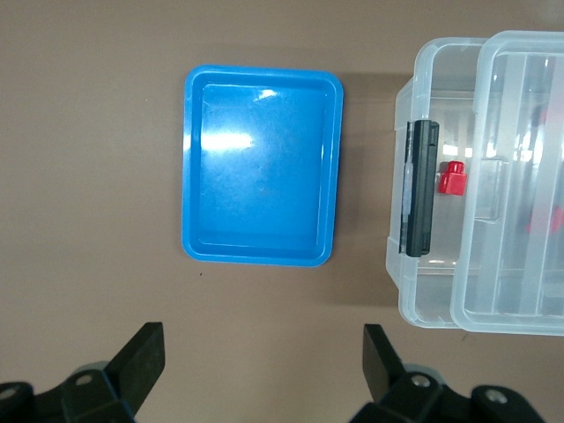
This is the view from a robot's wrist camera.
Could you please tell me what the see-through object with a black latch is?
A clear plastic container.

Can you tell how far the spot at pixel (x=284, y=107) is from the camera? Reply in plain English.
23.4in from the camera.

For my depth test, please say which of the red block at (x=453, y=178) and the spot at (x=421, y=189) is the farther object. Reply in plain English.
I'd go with the red block.

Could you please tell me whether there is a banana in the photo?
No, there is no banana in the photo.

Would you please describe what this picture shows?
A blue tray and a clear plastic container with something red inside sit on a plain tan surface, with black gripper fingers visible at the bottom edge.

